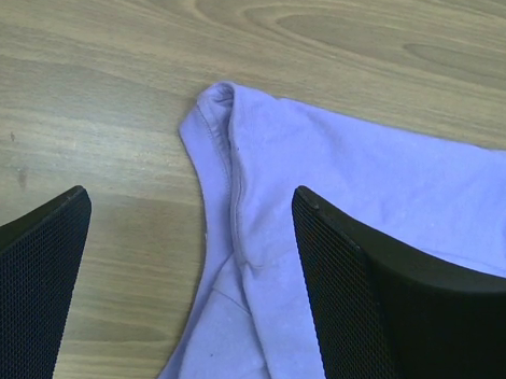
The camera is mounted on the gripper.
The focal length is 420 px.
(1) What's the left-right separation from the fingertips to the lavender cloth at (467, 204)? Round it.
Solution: 18 centimetres right.
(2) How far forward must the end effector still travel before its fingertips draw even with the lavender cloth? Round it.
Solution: Roughly 7 centimetres.
